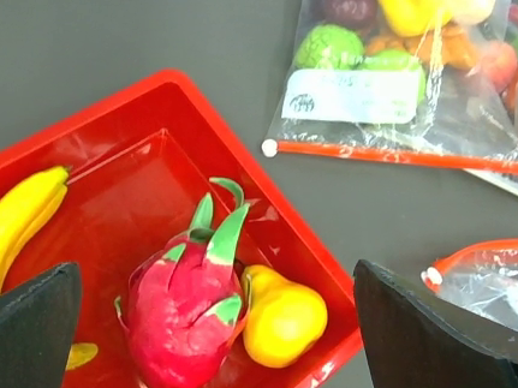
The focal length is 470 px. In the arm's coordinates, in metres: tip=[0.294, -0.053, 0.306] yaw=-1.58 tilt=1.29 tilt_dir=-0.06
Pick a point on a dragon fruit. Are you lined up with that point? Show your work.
Dragon fruit: pixel (180, 314)
Going straight down, the gripper lands at: (167, 353)
Offset right in the image: about 0.008 m
Offset up in the image: about 0.026 m
Image right, in the arm's axes = (cos(yaw), sin(yaw)) = (cos(-1.58), sin(-1.58)) = (-0.009, -1.000)
Image up, in the arm's axes = (-sin(yaw), cos(yaw)) = (1.000, -0.009)
Move = offset right * image right + offset up * image up = 0.008 * (-0.009, -1.000) + 0.026 * (1.000, -0.009) = (0.026, -0.008) m
New position = tip + move = (0.294, -0.053) + (0.026, -0.008) = (0.320, -0.061) m
Length of the move = sqrt(0.026^2 + (-0.008)^2) = 0.027 m
Lined up (within 0.02 m)? 0.027 >= 0.02, so no
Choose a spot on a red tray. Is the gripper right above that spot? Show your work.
Red tray: pixel (143, 150)
Going straight down, the gripper lands at: (167, 353)
Offset right in the image: about -0.027 m
Offset up in the image: about 0.208 m
Image right, in the arm's axes = (cos(yaw), sin(yaw)) = (cos(-1.58), sin(-1.58)) = (-0.009, -1.000)
Image up, in the arm's axes = (-sin(yaw), cos(yaw)) = (1.000, -0.009)
Move = offset right * image right + offset up * image up = -0.027 * (-0.009, -1.000) + 0.208 * (1.000, -0.009) = (0.208, 0.025) m
New position = tip + move = (0.294, -0.053) + (0.208, 0.025) = (0.502, -0.028) m
Length of the move = sqrt(0.208^2 + 0.025^2) = 0.209 m
Lined up (within 0.02 m)? 0.209 >= 0.02, so no
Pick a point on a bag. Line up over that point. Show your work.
Bag: pixel (403, 61)
Going straight down, the gripper lands at: (167, 353)
Offset right in the image: about 0.226 m
Offset up in the image: about 0.291 m
Image right, in the arm's axes = (cos(yaw), sin(yaw)) = (cos(-1.58), sin(-1.58)) = (-0.009, -1.000)
Image up, in the arm's axes = (-sin(yaw), cos(yaw)) = (1.000, -0.009)
Move = offset right * image right + offset up * image up = 0.226 * (-0.009, -1.000) + 0.291 * (1.000, -0.009) = (0.289, -0.229) m
New position = tip + move = (0.294, -0.053) + (0.289, -0.229) = (0.583, -0.282) m
Length of the move = sqrt(0.289^2 + (-0.229)^2) = 0.369 m
Lined up before moving (within 0.02 m)? 0.369 >= 0.02, so no
